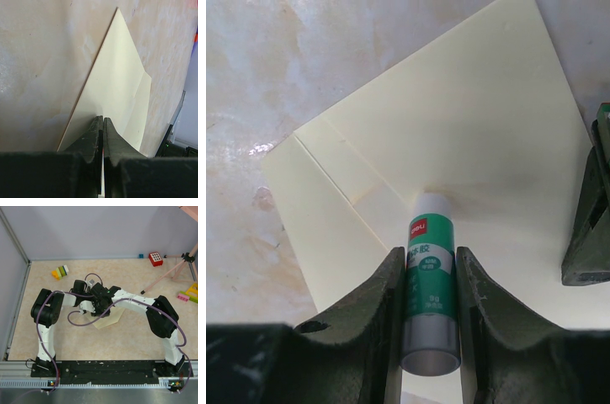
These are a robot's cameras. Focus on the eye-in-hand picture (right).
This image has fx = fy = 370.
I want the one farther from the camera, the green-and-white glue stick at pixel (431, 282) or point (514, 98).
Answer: point (514, 98)
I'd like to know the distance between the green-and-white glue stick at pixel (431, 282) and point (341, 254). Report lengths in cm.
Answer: 7.3 centimetres
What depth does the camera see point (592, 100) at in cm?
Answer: 15.5 centimetres
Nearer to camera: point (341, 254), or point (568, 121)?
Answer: point (568, 121)
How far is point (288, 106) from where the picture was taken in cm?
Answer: 15.4 centimetres
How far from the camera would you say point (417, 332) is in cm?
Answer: 11.2 centimetres
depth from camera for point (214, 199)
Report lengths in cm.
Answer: 17.1 centimetres
